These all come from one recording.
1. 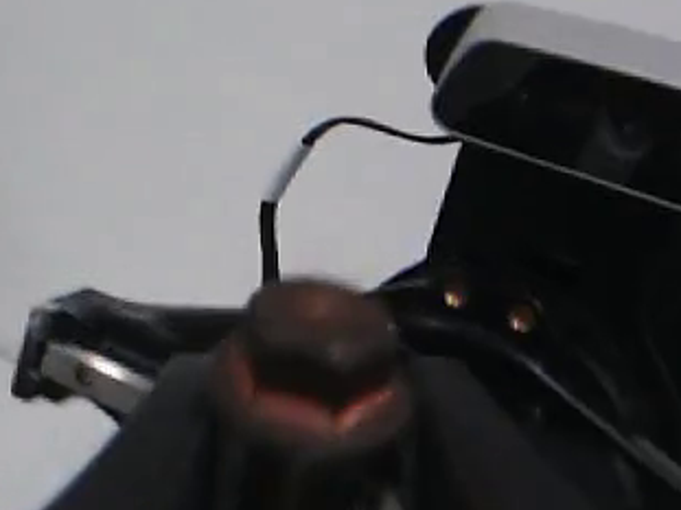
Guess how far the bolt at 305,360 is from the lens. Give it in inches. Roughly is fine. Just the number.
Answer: 4
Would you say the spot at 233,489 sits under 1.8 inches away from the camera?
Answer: no
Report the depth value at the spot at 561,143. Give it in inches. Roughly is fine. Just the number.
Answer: 8
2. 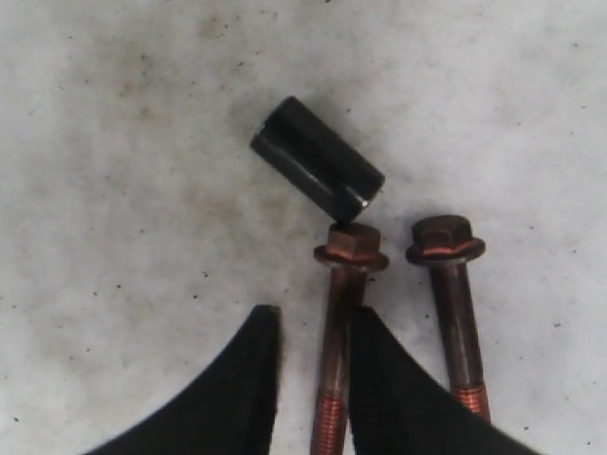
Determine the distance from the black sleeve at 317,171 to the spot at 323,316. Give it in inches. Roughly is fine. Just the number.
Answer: 2
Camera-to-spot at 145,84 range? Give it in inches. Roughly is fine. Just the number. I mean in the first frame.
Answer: 29
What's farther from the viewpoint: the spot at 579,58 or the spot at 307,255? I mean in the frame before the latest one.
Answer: spot at 307,255
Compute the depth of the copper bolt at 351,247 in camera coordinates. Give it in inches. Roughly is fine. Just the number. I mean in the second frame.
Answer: 5
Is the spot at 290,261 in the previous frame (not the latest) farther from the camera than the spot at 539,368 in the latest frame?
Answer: yes
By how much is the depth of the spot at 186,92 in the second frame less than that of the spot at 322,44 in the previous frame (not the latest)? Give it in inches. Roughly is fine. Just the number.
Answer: 22
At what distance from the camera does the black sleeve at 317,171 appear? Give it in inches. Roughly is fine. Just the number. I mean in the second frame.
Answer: 5
